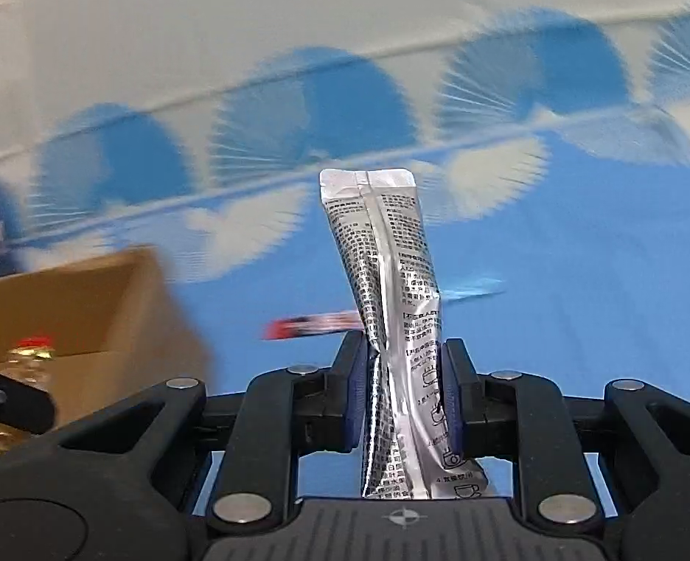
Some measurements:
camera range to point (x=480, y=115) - 67 centimetres
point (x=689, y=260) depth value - 42 centimetres
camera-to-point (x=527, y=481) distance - 6 centimetres
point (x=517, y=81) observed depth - 65 centimetres
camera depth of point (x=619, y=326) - 40 centimetres
